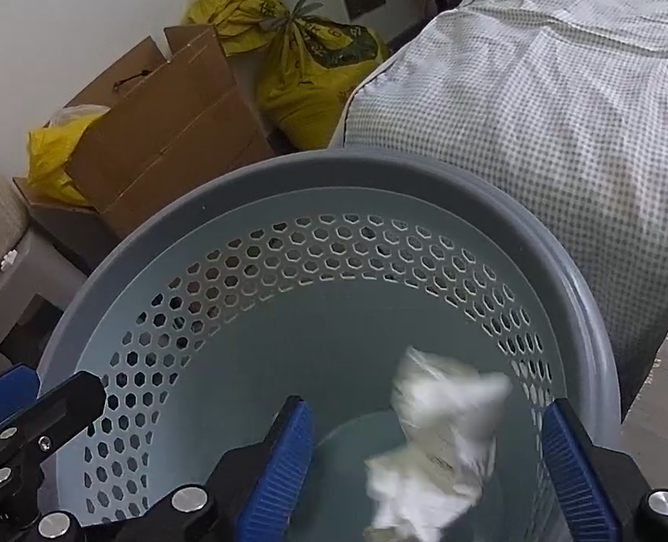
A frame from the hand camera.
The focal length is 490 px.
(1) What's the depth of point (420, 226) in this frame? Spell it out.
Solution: Twenty-four centimetres.
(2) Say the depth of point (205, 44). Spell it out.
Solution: Eighty-five centimetres.
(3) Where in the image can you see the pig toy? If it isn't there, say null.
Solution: null
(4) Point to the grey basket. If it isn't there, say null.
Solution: (175, 214)
